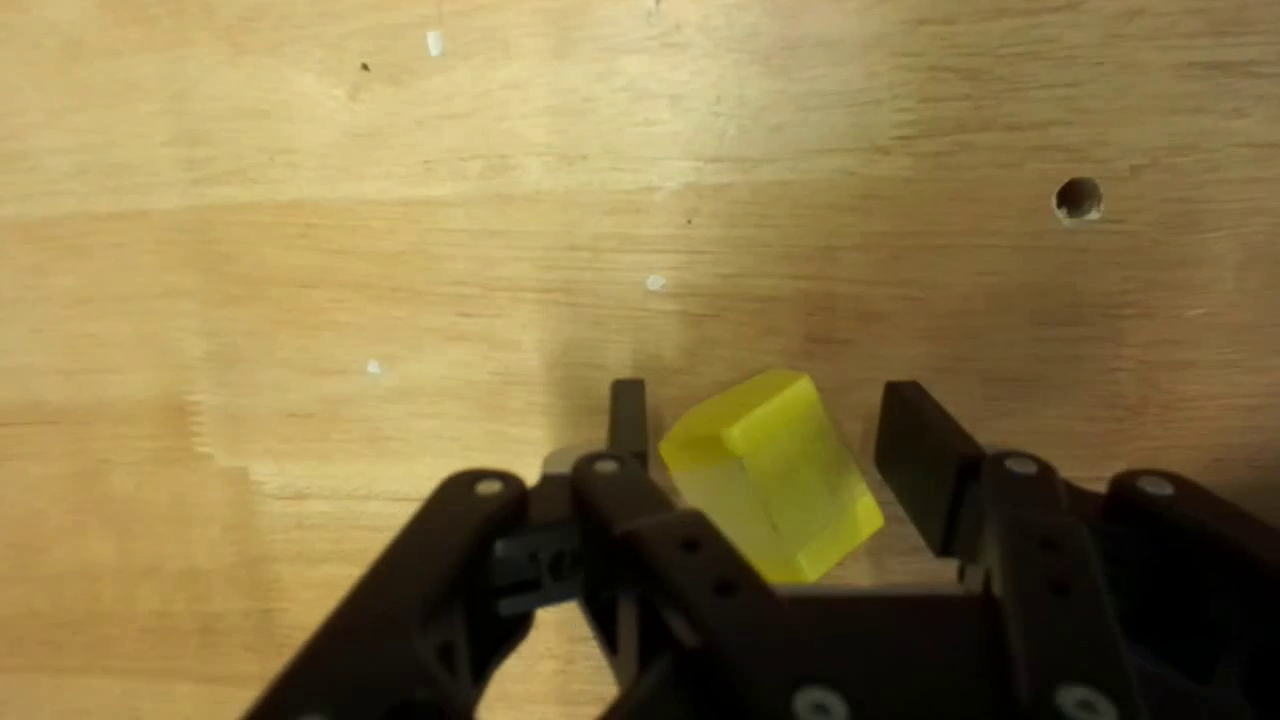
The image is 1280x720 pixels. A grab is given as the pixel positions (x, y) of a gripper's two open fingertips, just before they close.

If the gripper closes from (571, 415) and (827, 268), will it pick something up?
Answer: No

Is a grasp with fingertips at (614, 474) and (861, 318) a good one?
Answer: Yes

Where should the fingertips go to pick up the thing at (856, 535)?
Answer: [[628, 464], [918, 456]]

